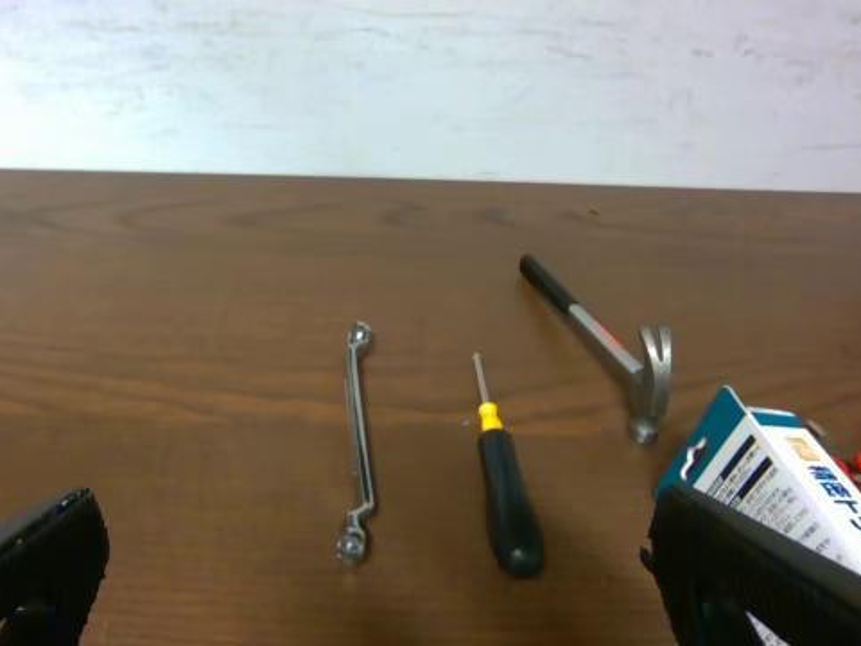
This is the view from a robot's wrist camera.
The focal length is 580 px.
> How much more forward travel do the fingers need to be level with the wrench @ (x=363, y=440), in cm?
18.6
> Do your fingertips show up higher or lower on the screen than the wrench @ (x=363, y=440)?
lower
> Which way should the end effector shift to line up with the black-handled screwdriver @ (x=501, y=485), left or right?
right
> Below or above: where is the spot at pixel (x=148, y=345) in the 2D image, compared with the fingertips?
above
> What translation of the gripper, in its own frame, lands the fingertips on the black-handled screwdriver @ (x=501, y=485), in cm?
right by 6.3, down by 11.2, forward by 14.5
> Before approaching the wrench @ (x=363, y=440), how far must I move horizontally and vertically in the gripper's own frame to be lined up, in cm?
left by 0.3, down by 11.7
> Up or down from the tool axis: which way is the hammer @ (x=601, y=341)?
down
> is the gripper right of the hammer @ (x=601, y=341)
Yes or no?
no
